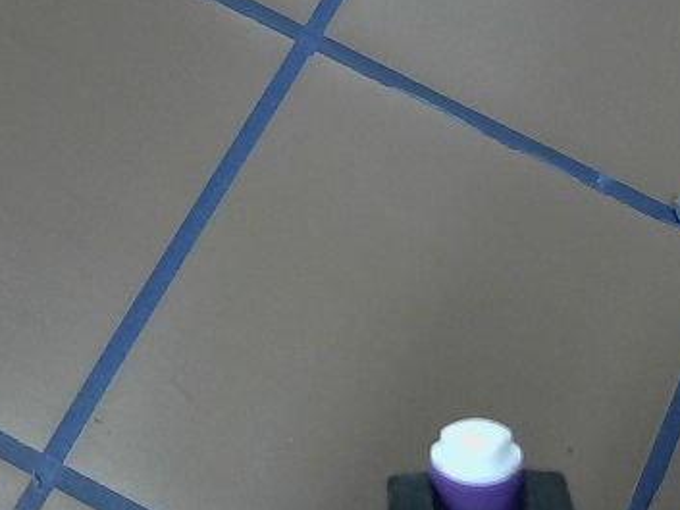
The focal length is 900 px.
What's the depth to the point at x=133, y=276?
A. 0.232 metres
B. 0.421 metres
B.

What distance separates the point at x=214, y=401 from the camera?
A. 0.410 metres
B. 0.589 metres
A.

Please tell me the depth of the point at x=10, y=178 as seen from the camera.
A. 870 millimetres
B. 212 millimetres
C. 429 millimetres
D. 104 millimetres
C.

